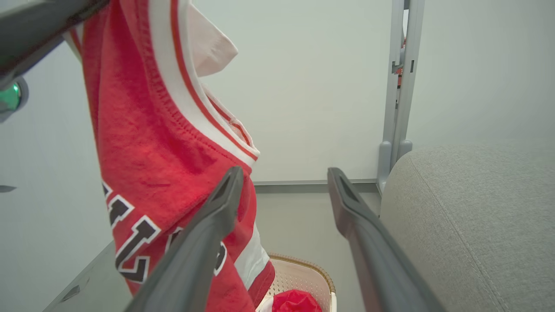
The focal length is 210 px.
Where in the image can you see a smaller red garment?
(297, 301)

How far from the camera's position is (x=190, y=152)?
12.2 cm

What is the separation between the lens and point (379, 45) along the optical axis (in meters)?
0.620

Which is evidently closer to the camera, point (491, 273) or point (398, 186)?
point (491, 273)

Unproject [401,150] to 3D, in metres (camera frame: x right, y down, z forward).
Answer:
(0.431, -0.019, 0.735)

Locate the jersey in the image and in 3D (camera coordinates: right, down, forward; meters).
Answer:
(142, 143), at (-0.072, -0.007, 0.113)

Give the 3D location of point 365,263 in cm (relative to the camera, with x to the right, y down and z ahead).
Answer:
(2.6, 3.2, 6.3)

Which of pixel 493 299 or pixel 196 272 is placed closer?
pixel 196 272

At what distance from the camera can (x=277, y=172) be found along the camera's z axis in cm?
88.0

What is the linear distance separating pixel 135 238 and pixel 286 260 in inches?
16.98

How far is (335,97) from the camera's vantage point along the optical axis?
708 millimetres

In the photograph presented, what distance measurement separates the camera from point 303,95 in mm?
722

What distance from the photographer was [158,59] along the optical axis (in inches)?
4.30

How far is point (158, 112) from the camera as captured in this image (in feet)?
0.379

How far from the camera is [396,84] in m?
0.660

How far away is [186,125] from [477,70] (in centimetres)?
82.8

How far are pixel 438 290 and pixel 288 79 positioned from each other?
639 millimetres

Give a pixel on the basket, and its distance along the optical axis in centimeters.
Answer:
[304,264], 46.3 centimeters

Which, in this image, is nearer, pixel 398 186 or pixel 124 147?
pixel 124 147

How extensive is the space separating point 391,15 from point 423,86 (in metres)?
0.232
